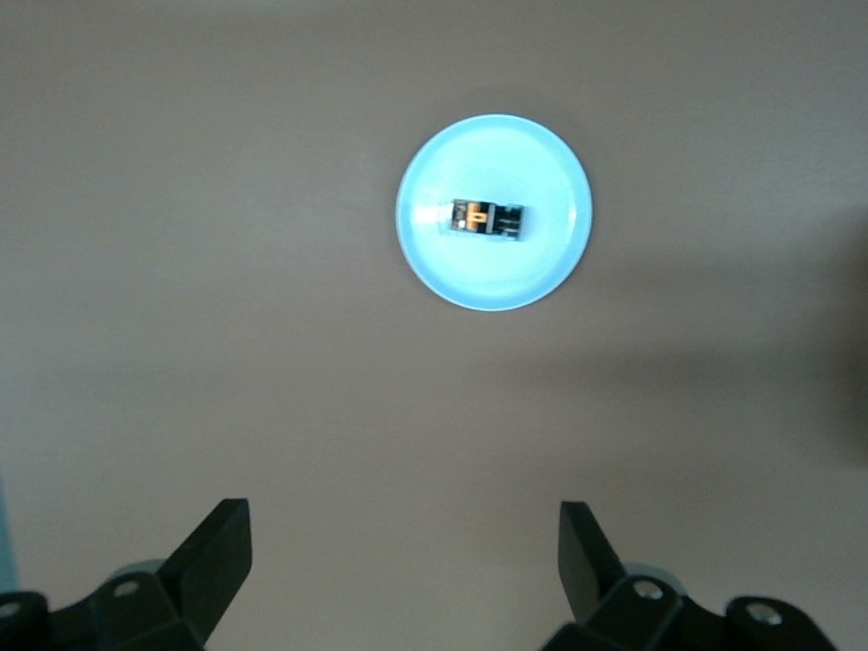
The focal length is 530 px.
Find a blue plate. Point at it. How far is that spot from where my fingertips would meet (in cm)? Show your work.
Where the fingertips would meet: pixel (405, 530), depth ≈ 16.4 cm
Blue plate: pixel (498, 159), depth ≈ 50.5 cm
Forward = object depth − fingertip depth = 50.5 − 16.4 = 34.1 cm
Right of the fingertips ≈ 6.8 cm
Down from the fingertips ≈ -22.8 cm
Total distance = √(forward² + right² + down²) = √(34.1² + 6.8² + (-22.8)²) = 41.6 cm
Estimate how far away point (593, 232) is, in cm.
51.4
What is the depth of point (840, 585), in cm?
54.2
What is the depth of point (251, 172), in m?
0.547
